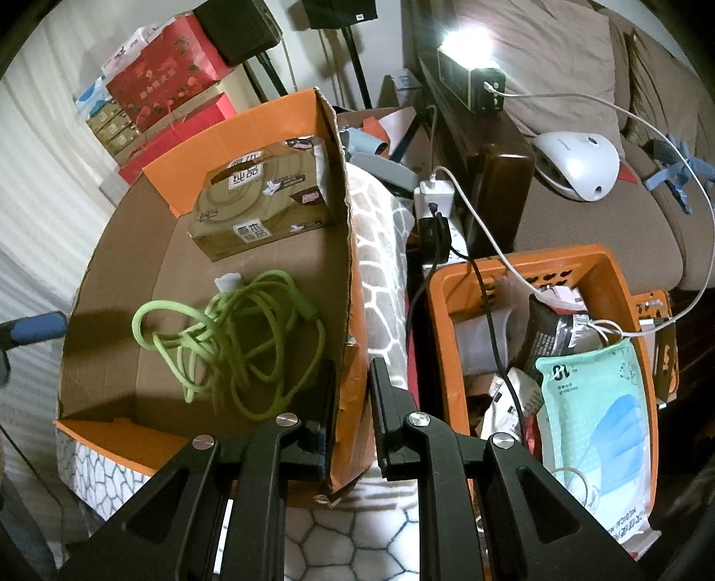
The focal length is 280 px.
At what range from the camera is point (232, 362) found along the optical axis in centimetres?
18.3

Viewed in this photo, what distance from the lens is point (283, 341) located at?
0.18 m

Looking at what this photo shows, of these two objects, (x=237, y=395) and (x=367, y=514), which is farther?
(x=237, y=395)

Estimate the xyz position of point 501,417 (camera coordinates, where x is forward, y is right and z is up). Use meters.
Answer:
(0.199, 0.133, -0.105)

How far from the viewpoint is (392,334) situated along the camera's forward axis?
0.20 meters

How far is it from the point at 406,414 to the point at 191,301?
0.24m

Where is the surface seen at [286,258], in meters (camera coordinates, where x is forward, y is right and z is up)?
(0.231, -0.054, 0.033)

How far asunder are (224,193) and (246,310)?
111mm

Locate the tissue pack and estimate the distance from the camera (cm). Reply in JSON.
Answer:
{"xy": [264, 201], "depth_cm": 20.7}

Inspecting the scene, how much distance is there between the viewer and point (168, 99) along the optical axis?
0.42 metres

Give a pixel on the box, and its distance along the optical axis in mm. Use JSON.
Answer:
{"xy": [250, 272], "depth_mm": 235}

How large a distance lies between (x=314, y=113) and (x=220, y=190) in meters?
0.12

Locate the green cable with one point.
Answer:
(237, 344)

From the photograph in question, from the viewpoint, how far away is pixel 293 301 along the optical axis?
0.20 metres

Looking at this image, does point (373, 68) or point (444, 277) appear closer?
point (444, 277)

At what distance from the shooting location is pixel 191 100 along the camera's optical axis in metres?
0.44

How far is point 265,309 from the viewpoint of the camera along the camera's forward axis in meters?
0.18

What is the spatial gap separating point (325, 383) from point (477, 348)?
7.51 inches

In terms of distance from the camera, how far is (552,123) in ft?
1.41

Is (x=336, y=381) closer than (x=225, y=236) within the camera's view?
Yes
